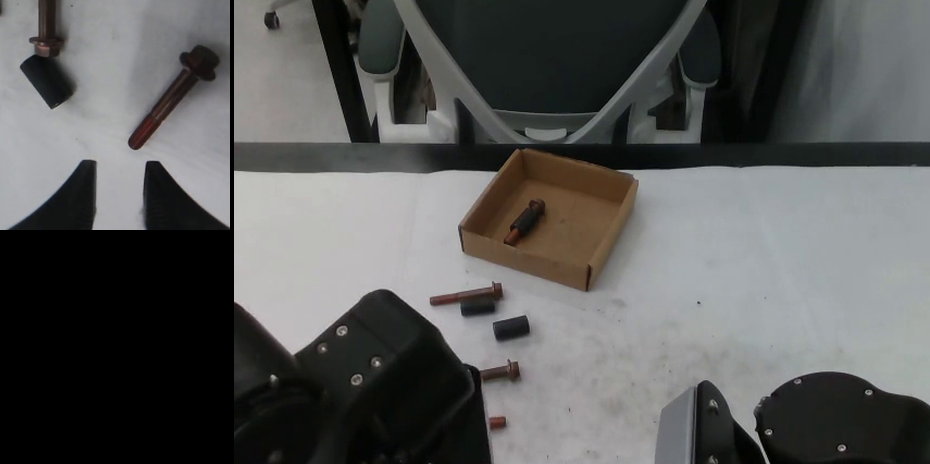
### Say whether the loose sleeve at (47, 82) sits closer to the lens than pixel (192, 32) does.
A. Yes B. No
B

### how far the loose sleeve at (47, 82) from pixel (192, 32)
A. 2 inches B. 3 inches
B

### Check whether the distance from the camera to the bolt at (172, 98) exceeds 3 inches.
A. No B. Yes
B

